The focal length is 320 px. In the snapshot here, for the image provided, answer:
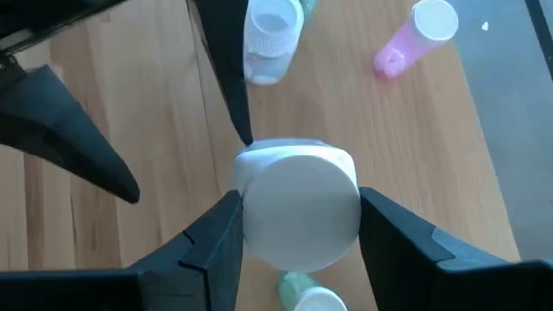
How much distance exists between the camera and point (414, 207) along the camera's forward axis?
0.708 ft

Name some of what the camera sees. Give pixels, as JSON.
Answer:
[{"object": "clear bottle", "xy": [271, 34]}]

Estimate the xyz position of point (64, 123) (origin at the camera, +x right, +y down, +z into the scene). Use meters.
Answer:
(-0.083, -0.013, 0.122)

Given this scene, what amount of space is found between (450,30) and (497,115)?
1.504 metres

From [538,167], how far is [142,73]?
5.410 ft

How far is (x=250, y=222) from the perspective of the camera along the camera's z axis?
0.100m

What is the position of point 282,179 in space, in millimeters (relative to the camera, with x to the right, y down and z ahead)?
(2, 7, 97)

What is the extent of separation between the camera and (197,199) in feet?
1.111

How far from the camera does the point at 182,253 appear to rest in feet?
0.208

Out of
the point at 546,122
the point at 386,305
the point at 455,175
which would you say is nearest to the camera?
the point at 386,305

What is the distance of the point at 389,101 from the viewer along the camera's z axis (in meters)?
0.223

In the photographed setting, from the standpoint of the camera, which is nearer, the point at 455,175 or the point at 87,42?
the point at 455,175

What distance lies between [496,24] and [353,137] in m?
1.701

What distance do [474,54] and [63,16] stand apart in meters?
1.694

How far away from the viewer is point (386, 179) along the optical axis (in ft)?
0.707

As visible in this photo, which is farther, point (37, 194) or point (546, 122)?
point (546, 122)

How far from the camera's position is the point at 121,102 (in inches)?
13.54

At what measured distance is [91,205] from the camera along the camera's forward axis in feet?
1.061
